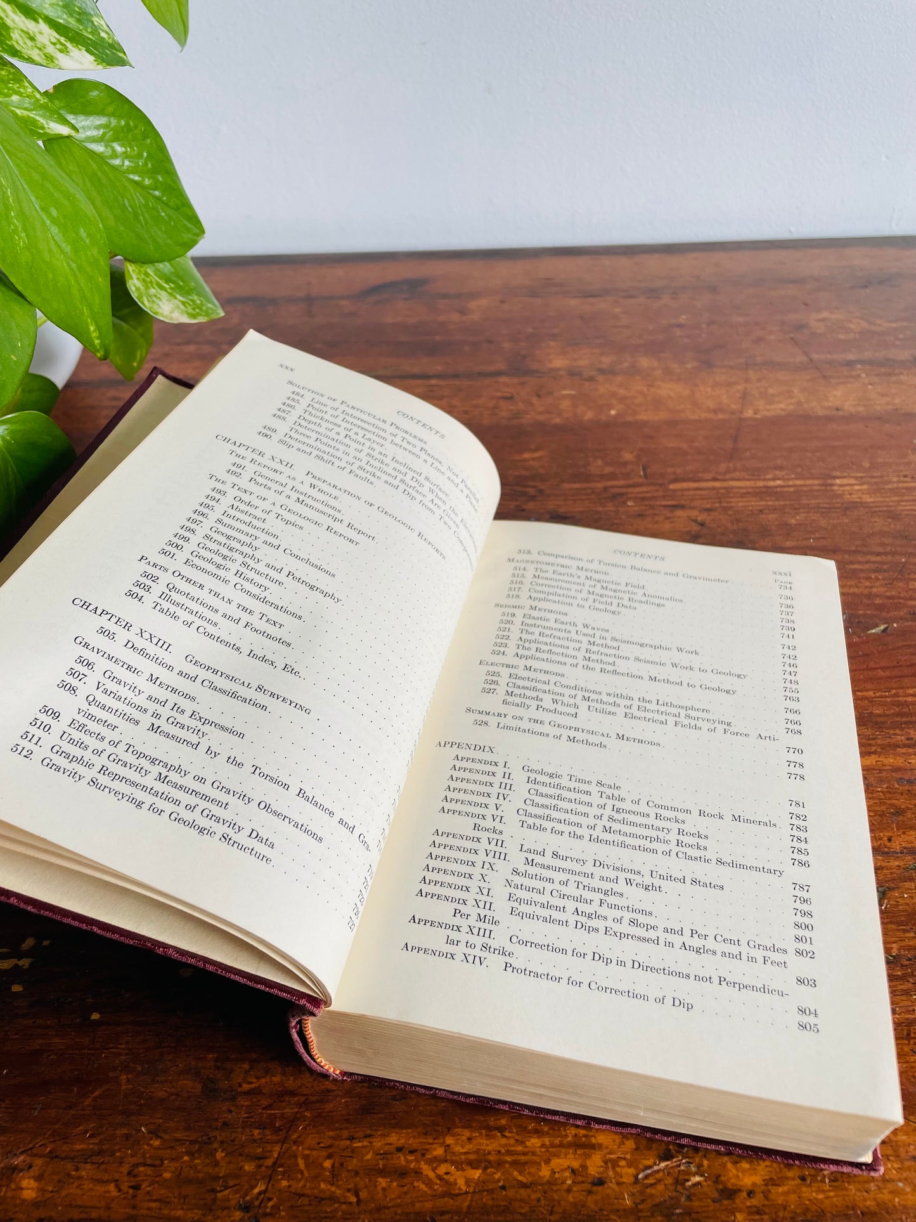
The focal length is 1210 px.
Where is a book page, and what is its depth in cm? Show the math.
Position in the image: (639, 825)
Edges: (561, 527), (707, 1084)
Apparent span = √((707 − 561)² + (1084 − 527)²) = 576 px
Physical span ≈ 14.8 cm
Distance = focal length × physical span / apparent span = 1210 × 14.8 / 576 = 31.1 cm
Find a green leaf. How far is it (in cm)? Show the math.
Position in the image: (123, 172)
Edges: (67, 82), (175, 255)
Apparent span = √((175 − 67)² + (255 − 82)²) = 204 px
Physical span ≈ 5.8 cm
Distance = focal length × physical span / apparent span = 1210 × 5.8 / 204 = 34.4 cm
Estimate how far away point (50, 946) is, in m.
0.307
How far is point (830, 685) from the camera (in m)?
0.352
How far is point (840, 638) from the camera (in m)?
0.367
